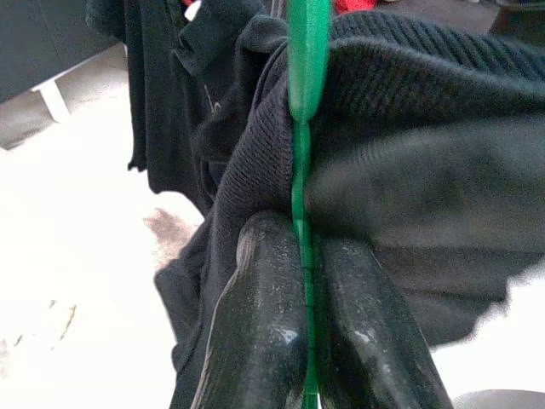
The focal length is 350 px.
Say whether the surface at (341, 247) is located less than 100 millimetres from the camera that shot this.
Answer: yes
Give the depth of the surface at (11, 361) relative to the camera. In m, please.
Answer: approx. 0.735 metres
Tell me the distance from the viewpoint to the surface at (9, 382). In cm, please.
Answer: approx. 71.3 centimetres
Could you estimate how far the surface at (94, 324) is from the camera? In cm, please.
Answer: approx. 79.4 centimetres
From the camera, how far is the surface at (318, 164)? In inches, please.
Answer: approx. 3.1 inches
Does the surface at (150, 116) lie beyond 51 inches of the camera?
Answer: no
